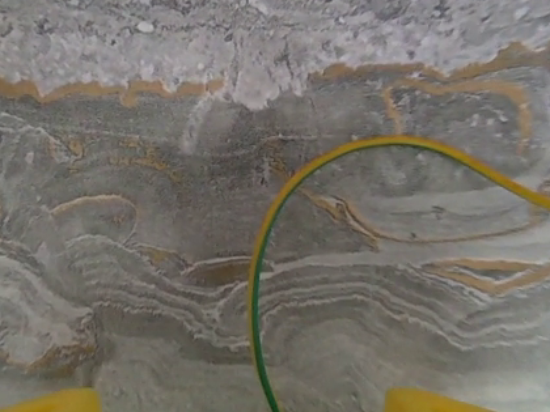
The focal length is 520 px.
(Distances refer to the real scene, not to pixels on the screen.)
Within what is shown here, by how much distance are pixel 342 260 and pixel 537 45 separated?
56mm

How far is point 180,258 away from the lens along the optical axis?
9.9 centimetres

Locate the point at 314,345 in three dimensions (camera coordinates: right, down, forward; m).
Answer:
(0.008, 0.028, 0.102)

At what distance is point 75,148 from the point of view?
3.80 inches

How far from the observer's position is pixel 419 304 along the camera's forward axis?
10.4 centimetres

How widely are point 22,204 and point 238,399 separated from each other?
0.188ft

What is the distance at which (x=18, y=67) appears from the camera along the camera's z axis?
0.095 metres

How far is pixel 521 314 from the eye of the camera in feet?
0.347

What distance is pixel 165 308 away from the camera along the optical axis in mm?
99

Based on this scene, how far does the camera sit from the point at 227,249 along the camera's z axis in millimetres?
100

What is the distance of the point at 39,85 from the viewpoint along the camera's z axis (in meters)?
0.095

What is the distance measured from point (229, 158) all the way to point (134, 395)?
0.051m

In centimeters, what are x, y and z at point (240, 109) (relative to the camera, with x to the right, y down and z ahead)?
(-0.7, -1.8, 9.9)

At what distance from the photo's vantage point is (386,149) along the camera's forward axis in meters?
0.102

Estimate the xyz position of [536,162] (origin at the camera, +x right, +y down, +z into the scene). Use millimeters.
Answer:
(51, -8, 105)

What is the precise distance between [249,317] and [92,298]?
3.1 cm
